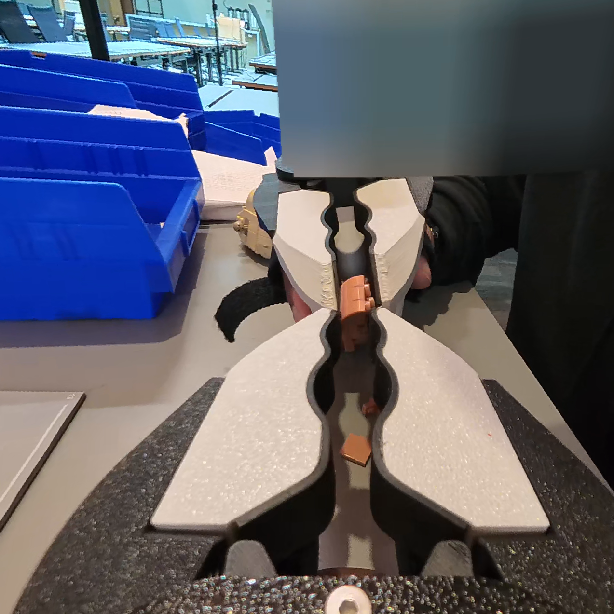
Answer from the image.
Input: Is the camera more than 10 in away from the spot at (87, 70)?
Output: yes
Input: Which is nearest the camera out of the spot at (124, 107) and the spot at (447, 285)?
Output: spot at (447, 285)
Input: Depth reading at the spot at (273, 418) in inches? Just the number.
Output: 3.2
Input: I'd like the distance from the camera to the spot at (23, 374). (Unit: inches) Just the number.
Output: 10.2
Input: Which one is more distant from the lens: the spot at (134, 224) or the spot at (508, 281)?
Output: spot at (508, 281)
